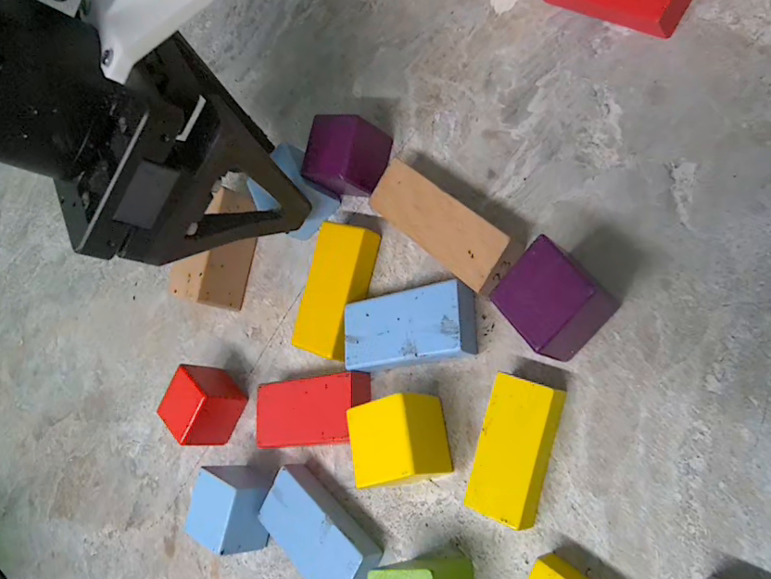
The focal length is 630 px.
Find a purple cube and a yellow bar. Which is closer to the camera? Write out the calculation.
Purple cube: pixel (555, 304), depth ~ 21.7 cm
Yellow bar: pixel (346, 250), depth ~ 29.6 cm
Depths: 21.7 < 29.6
Closer to the camera: purple cube
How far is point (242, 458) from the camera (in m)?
0.327
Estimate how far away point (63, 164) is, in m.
0.234
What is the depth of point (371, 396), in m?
0.287
